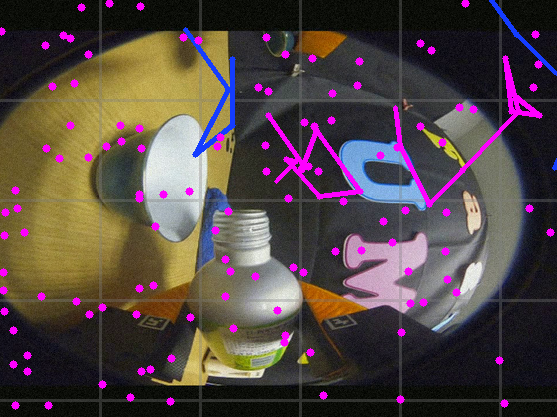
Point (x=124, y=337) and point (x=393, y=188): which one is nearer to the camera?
Point (x=124, y=337)
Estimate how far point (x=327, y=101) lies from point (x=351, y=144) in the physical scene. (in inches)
Approximately 9.6 in
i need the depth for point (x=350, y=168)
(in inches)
Approximately 24.3 in
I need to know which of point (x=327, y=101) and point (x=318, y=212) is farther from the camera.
Point (x=327, y=101)
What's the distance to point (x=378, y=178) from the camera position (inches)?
Approximately 24.0 in
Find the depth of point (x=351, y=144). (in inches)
Approximately 25.0 in
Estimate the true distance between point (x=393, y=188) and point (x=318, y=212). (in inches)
Approximately 12.0 in
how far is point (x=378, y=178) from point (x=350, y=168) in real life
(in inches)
Approximately 4.3 in
